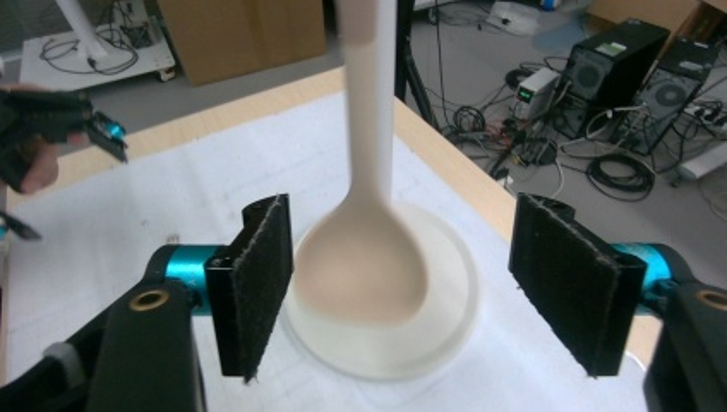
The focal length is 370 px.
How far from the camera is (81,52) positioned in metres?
1.997

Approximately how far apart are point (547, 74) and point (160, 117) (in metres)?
1.776

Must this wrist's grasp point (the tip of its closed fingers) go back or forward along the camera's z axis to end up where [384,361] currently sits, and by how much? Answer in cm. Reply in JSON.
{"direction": "forward", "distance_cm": 22.4}

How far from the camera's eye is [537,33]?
2259 mm

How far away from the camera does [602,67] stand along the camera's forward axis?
1328 mm

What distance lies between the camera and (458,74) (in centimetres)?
197.4

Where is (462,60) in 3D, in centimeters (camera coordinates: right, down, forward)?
(55.1, -80.5, 207.0)

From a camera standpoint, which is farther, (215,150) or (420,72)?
(420,72)

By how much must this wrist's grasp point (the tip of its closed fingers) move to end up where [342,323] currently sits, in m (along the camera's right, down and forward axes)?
(-0.029, 0.108, 0.249)

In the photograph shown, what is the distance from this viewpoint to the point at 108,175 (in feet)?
1.706

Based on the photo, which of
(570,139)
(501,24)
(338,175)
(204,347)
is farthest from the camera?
(501,24)

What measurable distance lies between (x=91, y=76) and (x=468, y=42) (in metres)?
2.035

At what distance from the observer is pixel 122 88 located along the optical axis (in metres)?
1.925

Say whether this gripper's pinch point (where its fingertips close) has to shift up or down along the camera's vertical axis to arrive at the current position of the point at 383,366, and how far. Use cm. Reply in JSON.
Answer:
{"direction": "down", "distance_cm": 13.8}

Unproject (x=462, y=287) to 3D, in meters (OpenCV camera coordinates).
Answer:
(0.102, 0.084, 0.383)

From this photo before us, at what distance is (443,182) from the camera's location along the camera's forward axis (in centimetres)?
50.1

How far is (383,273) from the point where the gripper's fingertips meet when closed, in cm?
27.9

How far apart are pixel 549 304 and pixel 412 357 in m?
0.273

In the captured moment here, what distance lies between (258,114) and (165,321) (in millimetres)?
620

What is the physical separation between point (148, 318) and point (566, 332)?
8.6 cm

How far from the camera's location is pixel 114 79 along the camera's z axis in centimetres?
181.1

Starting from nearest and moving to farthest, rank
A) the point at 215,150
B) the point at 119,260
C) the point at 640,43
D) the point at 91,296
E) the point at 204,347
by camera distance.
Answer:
the point at 204,347, the point at 91,296, the point at 119,260, the point at 215,150, the point at 640,43

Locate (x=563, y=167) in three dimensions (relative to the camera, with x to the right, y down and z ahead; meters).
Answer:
(0.802, -0.153, 1.489)

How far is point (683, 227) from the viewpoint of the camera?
128.7 cm

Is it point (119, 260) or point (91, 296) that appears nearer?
point (91, 296)

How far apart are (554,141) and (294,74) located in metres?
1.326

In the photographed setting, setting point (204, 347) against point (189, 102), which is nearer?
point (204, 347)
